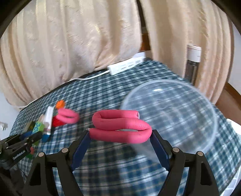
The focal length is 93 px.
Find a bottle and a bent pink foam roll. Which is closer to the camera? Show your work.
Bottle: pixel (193, 63), depth ≈ 39.5 cm
Bent pink foam roll: pixel (120, 128), depth ≈ 10.8 cm
Comparison: 10.8 < 39.5
Closer: bent pink foam roll
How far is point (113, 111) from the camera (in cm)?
12.5
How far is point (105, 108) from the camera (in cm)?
25.9
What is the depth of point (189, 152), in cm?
12.4
